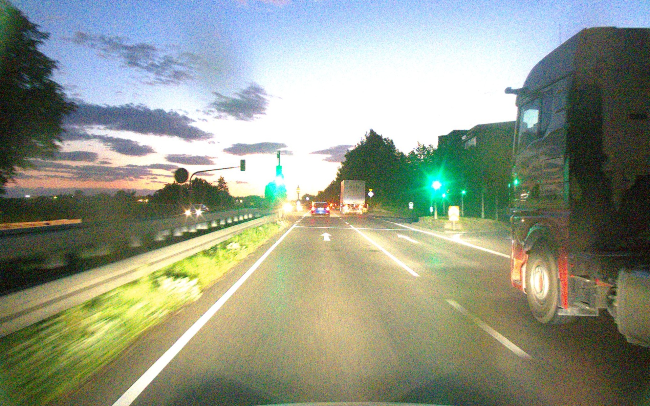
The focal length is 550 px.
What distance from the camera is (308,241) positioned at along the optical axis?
20.0 m

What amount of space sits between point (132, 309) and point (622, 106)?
579 cm

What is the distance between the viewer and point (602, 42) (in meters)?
6.10

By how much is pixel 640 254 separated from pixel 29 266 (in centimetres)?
685

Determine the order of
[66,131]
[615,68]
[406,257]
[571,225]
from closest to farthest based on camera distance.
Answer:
[615,68]
[571,225]
[406,257]
[66,131]

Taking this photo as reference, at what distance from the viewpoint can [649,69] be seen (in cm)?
589

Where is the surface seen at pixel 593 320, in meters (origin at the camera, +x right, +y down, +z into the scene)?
(2.92, 1.27, 6.05)

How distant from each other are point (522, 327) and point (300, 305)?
314cm

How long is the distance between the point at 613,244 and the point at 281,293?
16.7 feet

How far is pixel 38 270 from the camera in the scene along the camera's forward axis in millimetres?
5874

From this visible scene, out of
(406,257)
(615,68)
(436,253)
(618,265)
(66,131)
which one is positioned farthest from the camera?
(66,131)

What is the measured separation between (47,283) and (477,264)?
10669 mm

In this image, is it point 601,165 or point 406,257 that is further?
point 406,257

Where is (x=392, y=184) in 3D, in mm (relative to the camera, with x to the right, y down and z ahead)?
(8194, -1930, 72437)

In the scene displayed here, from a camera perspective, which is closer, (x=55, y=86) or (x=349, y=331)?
(x=349, y=331)

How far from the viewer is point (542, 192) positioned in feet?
24.3

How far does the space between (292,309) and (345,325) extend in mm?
1118

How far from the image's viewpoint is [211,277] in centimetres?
998

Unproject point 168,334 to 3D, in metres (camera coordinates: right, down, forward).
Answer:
(-1.81, 1.44, 6.14)

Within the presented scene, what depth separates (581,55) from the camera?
21.5 ft

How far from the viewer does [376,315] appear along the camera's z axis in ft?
24.5

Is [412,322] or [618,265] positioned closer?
[618,265]

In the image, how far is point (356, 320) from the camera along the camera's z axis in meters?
7.09
